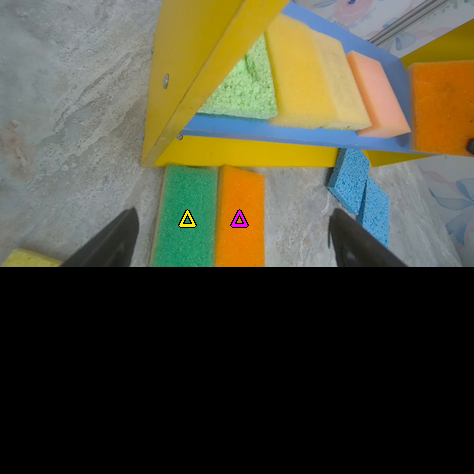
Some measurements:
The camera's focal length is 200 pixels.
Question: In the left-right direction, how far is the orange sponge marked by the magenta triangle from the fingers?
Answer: 0.4in to the right

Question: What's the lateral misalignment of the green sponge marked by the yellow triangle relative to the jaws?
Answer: 2.0in to the left

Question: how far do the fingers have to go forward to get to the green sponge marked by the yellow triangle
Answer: around 3.6in

